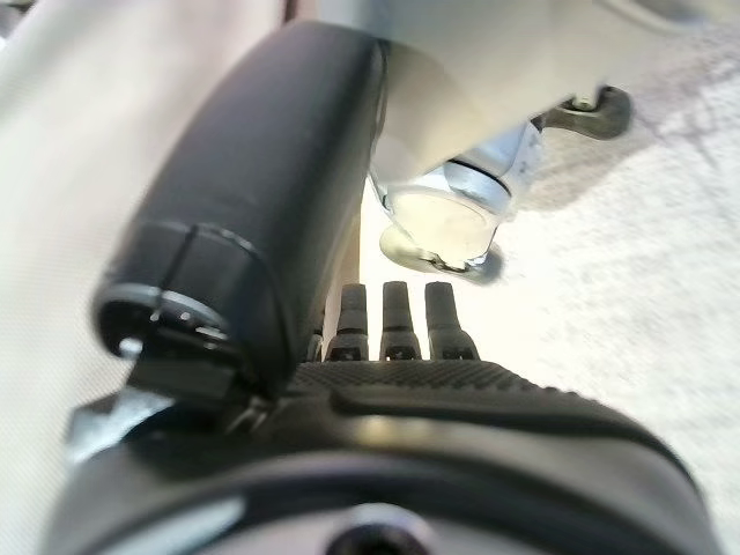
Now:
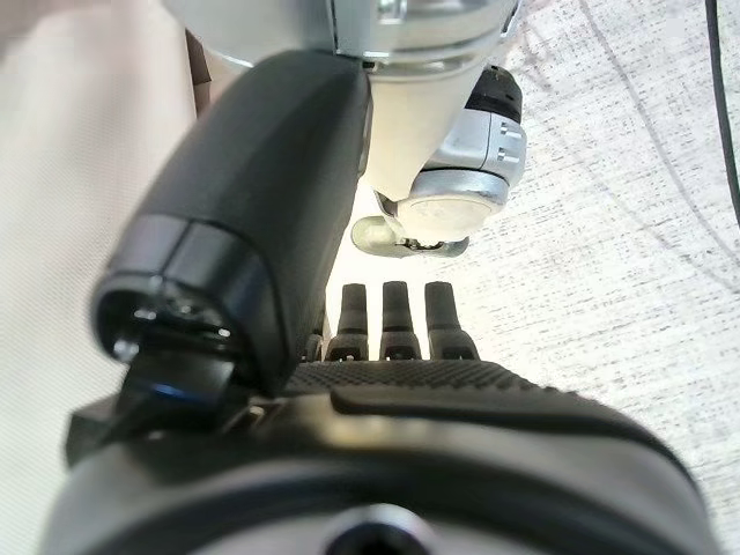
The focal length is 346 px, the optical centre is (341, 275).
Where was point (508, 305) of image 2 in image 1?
[581, 363]
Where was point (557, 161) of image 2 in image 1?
[671, 203]
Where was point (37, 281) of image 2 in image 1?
[85, 221]
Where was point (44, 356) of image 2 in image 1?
[72, 290]
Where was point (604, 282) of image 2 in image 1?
[713, 360]
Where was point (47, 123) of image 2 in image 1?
[133, 87]
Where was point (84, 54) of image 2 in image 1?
[181, 35]
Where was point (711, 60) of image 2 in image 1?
out of view
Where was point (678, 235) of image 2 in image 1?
out of view
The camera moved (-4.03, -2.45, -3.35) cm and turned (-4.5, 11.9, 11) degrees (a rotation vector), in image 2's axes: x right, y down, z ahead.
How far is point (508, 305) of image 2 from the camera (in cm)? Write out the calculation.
Same point in image 1: (581, 363)
Lens distortion: small
Without the rotation = (581, 363) rotated by (4.5, -11.9, -11) degrees = (493, 292)
Shift in x = 493 - 508 = -15 px
Pixels from centre = 493 - 341 = 152 px
Depth = (focal length * move right - pixels from centre * move ahead) / shift = (346 * (-4.03) - 152 * (-3.35)) / (-15) = (-1394.38 - (-509.2)) / (-15) = -885.18 / (-15) = 59.0 cm
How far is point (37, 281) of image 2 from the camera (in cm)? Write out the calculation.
Same point in image 1: (85, 221)
Lens distortion: small
Without the rotation = (85, 221) rotated by (4.5, -11.9, -11) degrees = (-63, 248)
Shift in x = -63 - 37 = -100 px
Pixels from centre = -63 - 341 = -404 px
Depth = (focal length * move right - pixels from centre * move ahead) / shift = (346 * (-4.03) - (-404) * (-3.35)) / (-100) = (-1394.38 - 1353.4) / (-100) = -2747.78 / (-100) = 27.5 cm
